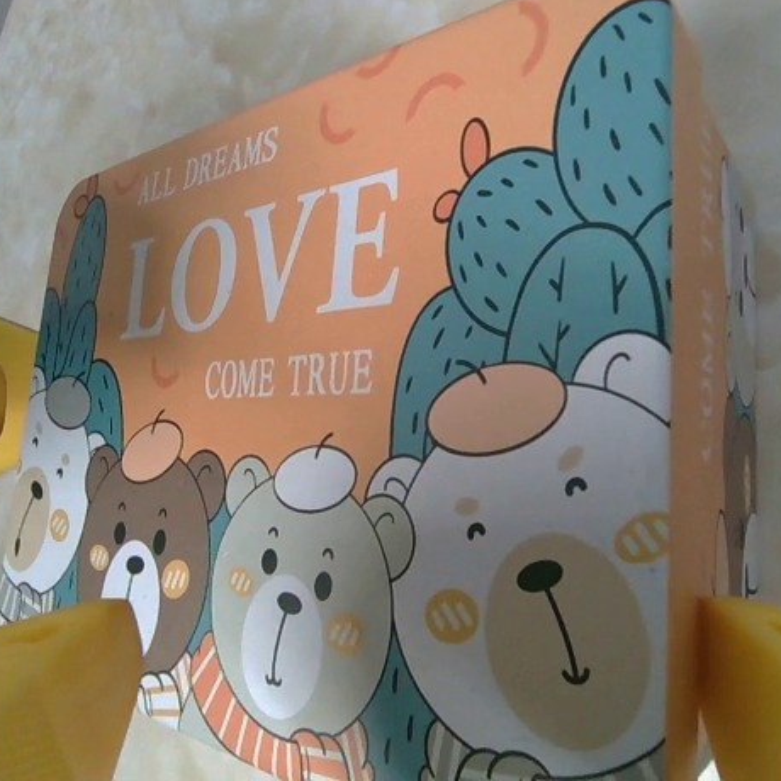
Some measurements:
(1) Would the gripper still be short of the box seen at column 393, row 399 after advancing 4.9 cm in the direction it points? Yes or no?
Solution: no
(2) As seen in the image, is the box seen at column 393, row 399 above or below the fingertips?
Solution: above
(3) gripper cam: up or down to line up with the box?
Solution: up
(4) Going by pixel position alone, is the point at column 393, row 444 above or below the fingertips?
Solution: above
